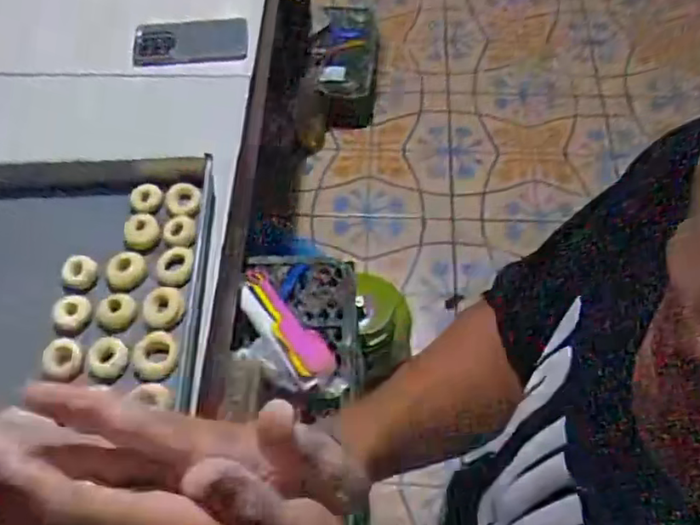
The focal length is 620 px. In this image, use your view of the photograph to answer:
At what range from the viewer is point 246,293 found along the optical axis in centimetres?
86.2

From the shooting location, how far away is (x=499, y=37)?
6.969ft

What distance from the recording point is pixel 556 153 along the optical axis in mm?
2045

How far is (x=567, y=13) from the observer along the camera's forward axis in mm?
2186

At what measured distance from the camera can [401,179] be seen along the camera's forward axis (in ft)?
6.288

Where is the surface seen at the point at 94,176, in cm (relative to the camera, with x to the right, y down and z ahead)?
(-31.6, -10.6, 75.9)

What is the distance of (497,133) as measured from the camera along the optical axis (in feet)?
6.676

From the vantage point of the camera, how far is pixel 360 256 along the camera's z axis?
181.3 centimetres

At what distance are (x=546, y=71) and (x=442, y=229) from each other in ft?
2.424

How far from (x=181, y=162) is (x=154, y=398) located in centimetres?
29.9

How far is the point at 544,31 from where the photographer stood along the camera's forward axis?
7.109 ft

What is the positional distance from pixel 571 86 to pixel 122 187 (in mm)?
1787

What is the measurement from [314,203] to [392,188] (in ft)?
0.825

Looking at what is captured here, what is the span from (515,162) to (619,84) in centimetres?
47.2

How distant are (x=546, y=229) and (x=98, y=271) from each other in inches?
58.09

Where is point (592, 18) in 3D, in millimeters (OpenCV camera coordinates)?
(854, -860, 2171)

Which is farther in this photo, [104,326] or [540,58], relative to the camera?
[540,58]

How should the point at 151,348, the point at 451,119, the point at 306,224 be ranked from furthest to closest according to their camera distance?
the point at 451,119
the point at 306,224
the point at 151,348

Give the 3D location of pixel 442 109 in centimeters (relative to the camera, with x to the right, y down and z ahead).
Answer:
(30.3, -50.1, 201.6)

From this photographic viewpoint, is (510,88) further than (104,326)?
Yes

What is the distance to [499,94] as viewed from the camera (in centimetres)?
206.3

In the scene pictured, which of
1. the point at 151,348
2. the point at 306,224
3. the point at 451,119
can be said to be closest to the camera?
the point at 151,348

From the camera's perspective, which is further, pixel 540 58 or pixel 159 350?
pixel 540 58
